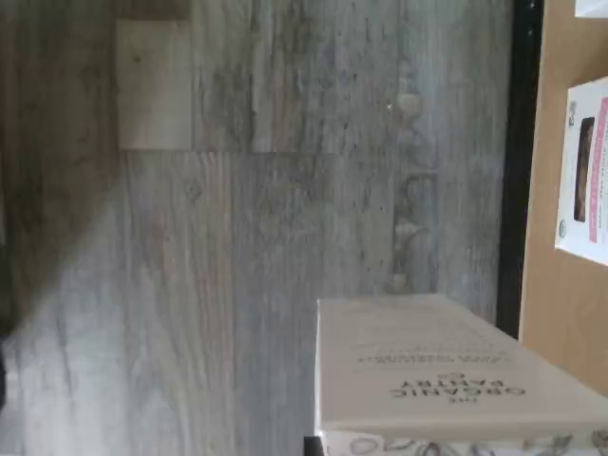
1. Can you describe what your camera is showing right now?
I'm looking down at a grey wood-look floor, with a pale box printed with 'The Organic Pantry Co' close to the camera and a white box with a pink stripe on a tan surface to the right.
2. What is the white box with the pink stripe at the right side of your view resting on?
A tan, wood-coloured surface
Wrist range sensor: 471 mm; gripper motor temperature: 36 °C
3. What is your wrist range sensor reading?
471 mm
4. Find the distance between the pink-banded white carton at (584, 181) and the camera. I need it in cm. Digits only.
38.7
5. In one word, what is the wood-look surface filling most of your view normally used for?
Walking
